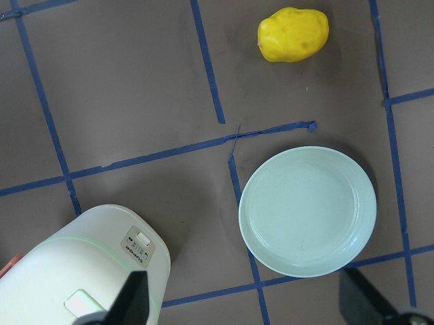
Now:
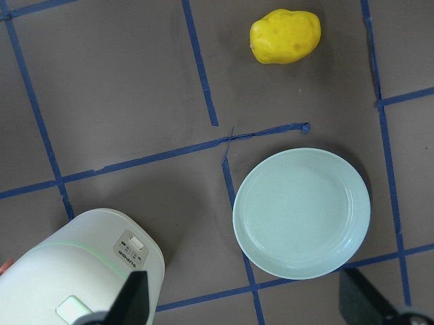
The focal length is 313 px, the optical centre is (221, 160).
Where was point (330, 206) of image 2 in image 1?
[336, 204]
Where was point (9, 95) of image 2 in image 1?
[19, 92]
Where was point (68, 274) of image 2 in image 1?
[76, 268]
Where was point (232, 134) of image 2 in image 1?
[238, 132]
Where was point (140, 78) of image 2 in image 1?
[147, 75]
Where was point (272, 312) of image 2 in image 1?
[276, 310]
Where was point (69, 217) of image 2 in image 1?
[76, 213]
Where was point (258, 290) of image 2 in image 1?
[263, 288]
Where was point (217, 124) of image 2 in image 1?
[224, 122]
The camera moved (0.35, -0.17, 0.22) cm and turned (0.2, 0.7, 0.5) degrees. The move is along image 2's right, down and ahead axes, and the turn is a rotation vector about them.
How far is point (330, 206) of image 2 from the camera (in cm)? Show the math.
In image 1: (336, 204)
Lens distortion: small
With the camera's turn undone = (336, 204) rotated by (-0.2, -0.7, -0.5) degrees = (332, 204)
Parallax in x = 332 - 330 = 2 px, too small to triangulate
Depth by eye ~ 46.9 cm
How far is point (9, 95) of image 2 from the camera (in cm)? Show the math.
In image 1: (19, 92)
Lens distortion: small
With the camera's turn undone = (19, 92) rotated by (-0.2, -0.7, -0.5) degrees = (13, 94)
Parallax in x = 13 - 9 = 4 px, too small to triangulate
Depth by eye ~ 44.1 cm
